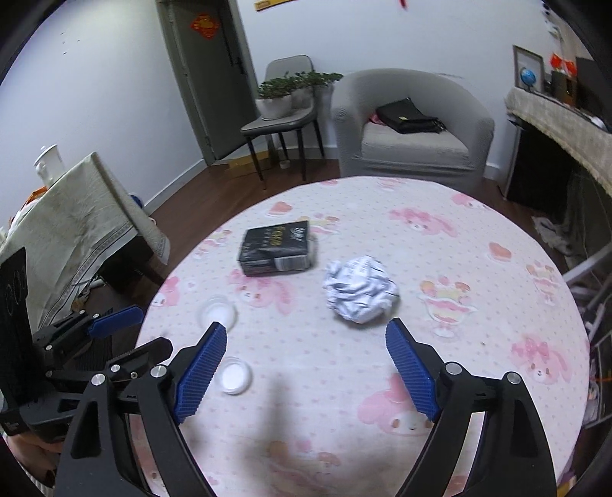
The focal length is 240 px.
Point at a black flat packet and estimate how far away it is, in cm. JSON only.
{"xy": [276, 249], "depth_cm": 22.2}
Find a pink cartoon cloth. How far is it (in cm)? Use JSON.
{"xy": [478, 291], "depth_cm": 17.1}
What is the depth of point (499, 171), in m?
1.076
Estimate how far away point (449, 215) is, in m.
0.248
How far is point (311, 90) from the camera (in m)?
1.174
